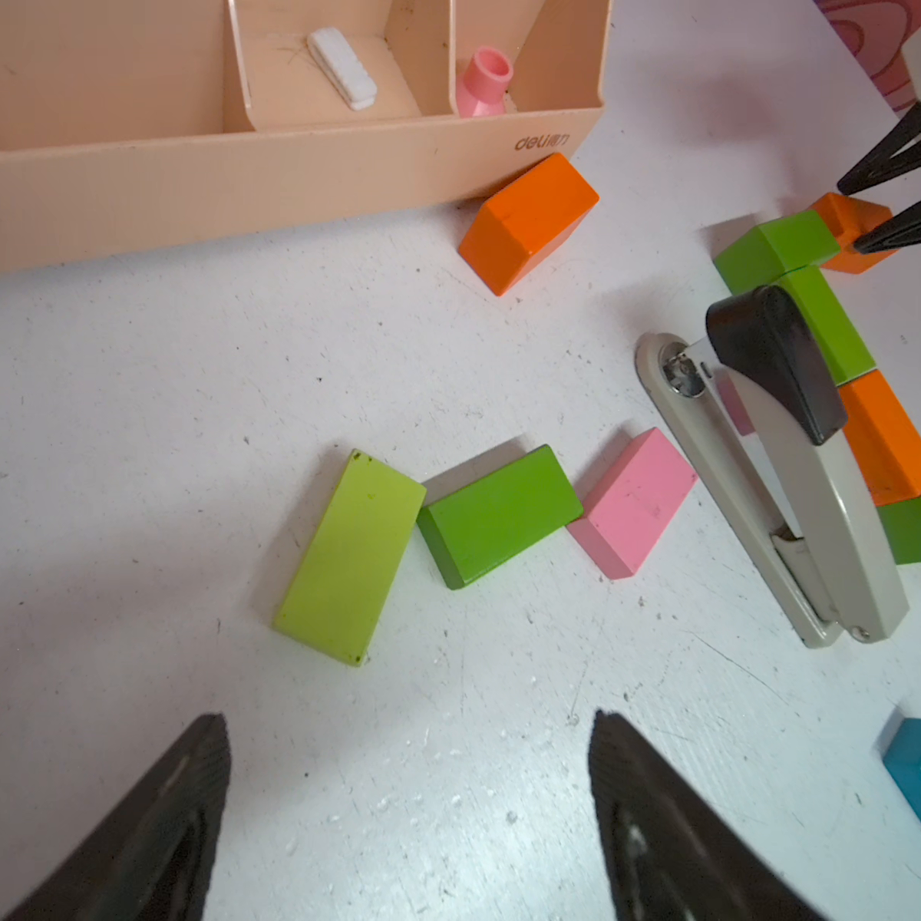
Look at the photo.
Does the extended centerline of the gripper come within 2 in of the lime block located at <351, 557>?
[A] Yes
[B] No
A
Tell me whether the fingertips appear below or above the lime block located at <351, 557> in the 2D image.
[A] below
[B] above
A
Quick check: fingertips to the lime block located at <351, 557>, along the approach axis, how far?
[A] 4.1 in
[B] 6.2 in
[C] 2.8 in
C
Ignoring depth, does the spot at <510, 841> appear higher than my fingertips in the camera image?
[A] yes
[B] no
B
